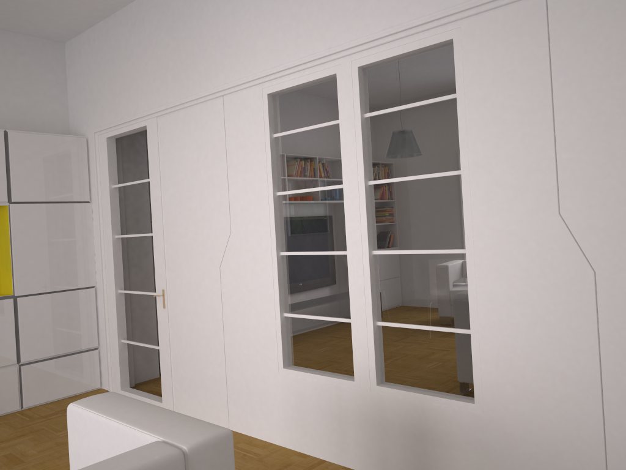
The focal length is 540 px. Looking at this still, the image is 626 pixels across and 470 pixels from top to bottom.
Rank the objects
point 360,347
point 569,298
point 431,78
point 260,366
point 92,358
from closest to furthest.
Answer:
point 569,298 < point 431,78 < point 360,347 < point 260,366 < point 92,358

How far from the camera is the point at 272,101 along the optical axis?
3.66 metres

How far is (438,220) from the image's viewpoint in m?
2.87

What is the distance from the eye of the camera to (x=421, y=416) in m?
2.93

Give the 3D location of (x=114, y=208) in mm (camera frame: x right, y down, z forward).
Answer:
(-1869, -138, 5108)

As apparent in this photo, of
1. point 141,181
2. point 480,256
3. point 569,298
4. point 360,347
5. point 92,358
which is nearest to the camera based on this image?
point 569,298

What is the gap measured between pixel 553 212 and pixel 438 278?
27.6 inches

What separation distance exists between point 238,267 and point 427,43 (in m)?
2.00

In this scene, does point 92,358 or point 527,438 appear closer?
point 527,438

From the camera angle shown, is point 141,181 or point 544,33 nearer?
point 544,33

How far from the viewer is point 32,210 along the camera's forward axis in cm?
491

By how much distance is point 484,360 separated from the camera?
2.68m

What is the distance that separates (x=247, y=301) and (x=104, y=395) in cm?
174

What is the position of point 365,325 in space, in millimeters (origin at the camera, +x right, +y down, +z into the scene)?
(308, 591, 3155)

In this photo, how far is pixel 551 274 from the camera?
245cm

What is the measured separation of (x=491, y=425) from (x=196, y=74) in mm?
3134

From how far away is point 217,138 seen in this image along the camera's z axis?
13.1ft

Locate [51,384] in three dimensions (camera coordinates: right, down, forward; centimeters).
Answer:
(-239, 147, 497)

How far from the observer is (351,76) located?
3158 millimetres

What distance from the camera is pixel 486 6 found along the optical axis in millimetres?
2588

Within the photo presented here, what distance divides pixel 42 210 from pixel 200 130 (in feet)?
6.31

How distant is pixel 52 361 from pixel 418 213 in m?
3.83

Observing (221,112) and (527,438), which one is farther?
(221,112)
